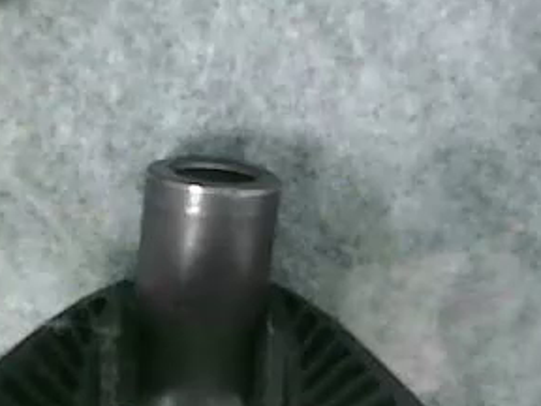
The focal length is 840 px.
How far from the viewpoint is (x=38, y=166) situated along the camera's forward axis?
0.379 feet

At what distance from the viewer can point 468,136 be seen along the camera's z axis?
0.120 m

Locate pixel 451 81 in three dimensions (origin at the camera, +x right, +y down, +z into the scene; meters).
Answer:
(0.025, -0.017, 0.118)

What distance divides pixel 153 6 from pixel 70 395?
50 mm

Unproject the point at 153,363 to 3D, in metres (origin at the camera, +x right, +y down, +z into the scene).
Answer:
(-0.015, 0.020, 0.108)

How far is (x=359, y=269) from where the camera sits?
0.410 ft

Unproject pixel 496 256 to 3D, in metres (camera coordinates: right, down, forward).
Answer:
(0.033, 0.008, 0.126)

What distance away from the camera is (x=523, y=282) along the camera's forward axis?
12.8 centimetres

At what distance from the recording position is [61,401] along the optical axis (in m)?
0.098

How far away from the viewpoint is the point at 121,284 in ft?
0.390

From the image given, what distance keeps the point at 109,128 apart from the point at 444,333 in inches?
2.30

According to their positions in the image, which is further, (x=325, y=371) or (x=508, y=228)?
(x=508, y=228)

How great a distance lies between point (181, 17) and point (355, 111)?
2.7 centimetres

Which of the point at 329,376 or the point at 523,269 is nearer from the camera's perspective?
the point at 329,376

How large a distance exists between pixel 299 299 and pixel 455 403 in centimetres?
3.4

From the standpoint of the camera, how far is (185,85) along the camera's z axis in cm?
11.4

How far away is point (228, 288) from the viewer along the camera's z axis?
105 millimetres

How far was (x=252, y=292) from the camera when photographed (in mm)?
107

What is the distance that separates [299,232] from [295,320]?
15mm
